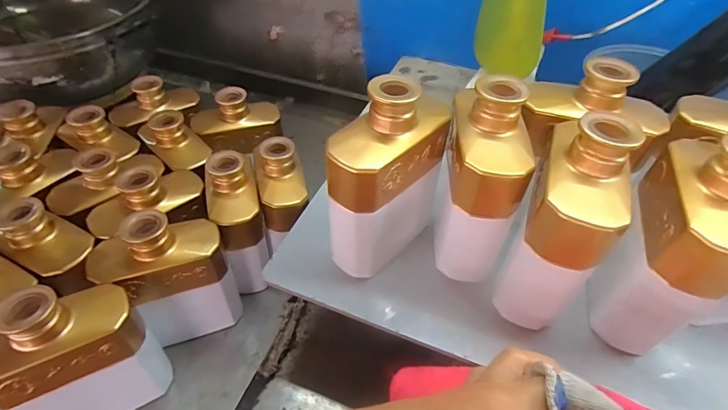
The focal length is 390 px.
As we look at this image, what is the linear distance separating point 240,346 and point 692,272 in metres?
0.408

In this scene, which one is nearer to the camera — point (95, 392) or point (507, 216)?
point (507, 216)

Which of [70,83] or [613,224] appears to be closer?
[613,224]

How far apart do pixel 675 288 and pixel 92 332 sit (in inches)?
16.56

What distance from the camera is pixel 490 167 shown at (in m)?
0.267

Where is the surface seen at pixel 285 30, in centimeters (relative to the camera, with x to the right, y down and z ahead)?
(-14.2, -31.8, 70.3)

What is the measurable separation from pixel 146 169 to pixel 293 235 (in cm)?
16.1

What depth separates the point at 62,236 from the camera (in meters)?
0.368

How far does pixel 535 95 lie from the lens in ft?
1.061

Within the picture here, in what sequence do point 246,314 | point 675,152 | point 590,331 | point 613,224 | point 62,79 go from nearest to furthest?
point 613,224
point 675,152
point 590,331
point 246,314
point 62,79

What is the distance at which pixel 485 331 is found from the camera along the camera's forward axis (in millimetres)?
338

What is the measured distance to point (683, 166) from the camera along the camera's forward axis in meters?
0.268

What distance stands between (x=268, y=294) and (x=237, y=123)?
0.221 m

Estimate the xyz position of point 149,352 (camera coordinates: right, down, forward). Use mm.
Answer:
(-213, 146, 382)

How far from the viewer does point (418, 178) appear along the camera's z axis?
1.035ft

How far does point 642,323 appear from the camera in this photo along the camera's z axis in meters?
0.288

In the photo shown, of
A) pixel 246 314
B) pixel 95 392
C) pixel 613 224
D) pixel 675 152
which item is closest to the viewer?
pixel 613 224

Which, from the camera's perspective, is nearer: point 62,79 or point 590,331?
point 590,331

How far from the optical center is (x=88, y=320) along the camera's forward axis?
29.9 centimetres

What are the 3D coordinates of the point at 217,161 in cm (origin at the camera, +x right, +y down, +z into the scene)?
(-15.1, -4.5, 39.8)

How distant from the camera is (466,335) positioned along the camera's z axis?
1.089 feet

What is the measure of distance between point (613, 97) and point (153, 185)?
1.348 ft

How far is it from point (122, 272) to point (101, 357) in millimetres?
71
